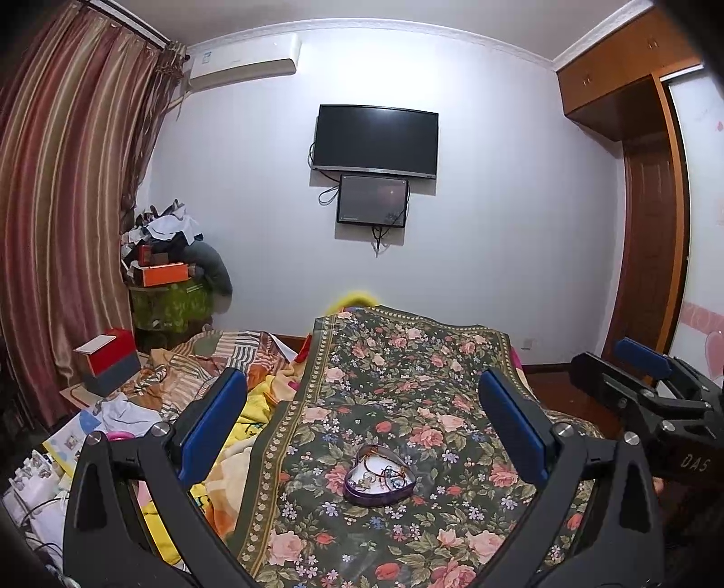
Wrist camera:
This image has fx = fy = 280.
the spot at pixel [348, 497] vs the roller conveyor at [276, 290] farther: not in frame
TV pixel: [376, 138]
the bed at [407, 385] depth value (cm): 70.3
